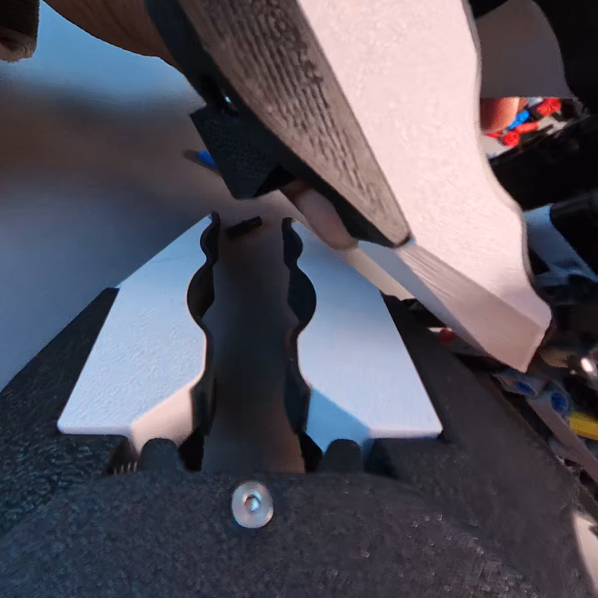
What's the 3D distance the point at (x=202, y=409) to the small black pin at (x=243, y=225)? A rough figure will do. 92 millimeters
What's the 3D distance the point at (x=201, y=595) to the point at (x=249, y=415)? A rough figure will do. 105 millimeters
What's the 3D distance the point at (x=587, y=125) to the point at (x=14, y=407)? A rough figure will do. 138 millimeters
What's the 3D distance the point at (x=415, y=229) to the point at (x=6, y=396)? A rough figure will do. 81 millimeters
Depth of the point at (x=249, y=415) from the viewer? A rough figure will do. 149 millimeters
Seen from the camera, which is farther off, the point at (x=14, y=407) or the small black pin at (x=243, y=225)? The small black pin at (x=243, y=225)
Would you say the point at (x=587, y=125) is behind the point at (x=415, y=229), depth-wise, from the camera's view? Write 1 for yes and 0 for no. 1
